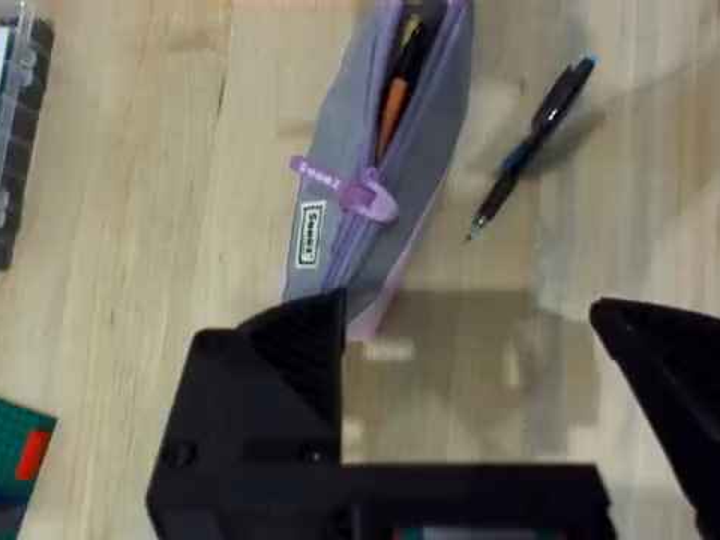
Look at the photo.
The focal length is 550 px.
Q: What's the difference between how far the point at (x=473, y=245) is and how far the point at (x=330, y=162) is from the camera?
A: About 0.069 m.
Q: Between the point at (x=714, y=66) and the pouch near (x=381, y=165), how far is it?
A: About 0.256 m.
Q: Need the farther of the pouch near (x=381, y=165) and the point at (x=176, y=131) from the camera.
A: The point at (x=176, y=131).
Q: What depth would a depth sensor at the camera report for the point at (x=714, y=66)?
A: About 0.370 m.
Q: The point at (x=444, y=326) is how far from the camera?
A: About 0.360 m.
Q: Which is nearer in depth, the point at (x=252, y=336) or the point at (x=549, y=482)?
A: The point at (x=549, y=482).
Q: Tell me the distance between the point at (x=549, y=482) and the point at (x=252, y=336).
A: About 0.086 m.
